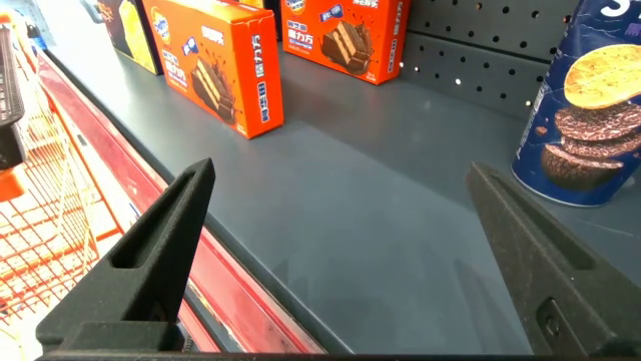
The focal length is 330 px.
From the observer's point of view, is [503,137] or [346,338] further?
[503,137]

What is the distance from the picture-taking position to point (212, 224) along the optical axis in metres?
0.243

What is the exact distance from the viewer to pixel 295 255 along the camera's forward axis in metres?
0.212

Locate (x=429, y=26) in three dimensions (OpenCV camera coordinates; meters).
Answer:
(0.121, -0.173, 0.369)

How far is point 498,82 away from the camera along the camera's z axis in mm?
353

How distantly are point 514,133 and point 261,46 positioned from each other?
25.2cm

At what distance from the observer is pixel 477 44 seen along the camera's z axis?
35.1 cm

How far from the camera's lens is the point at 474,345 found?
172 mm

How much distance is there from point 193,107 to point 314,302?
0.842 feet

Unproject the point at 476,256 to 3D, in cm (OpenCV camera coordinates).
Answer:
(10.1, 5.0, 21.4)

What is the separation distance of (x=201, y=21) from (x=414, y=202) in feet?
0.766

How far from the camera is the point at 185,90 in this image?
14.36 inches

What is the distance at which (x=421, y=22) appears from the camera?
37.2 cm

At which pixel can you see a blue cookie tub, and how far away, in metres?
(586, 110), 0.213 metres

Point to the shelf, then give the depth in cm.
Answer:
(381, 221), 23.4 cm

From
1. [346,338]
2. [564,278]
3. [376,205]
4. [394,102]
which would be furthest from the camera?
[394,102]

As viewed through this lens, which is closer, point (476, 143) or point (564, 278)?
point (564, 278)

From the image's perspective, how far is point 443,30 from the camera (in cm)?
36.2

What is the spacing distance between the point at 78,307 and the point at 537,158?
28.7 centimetres
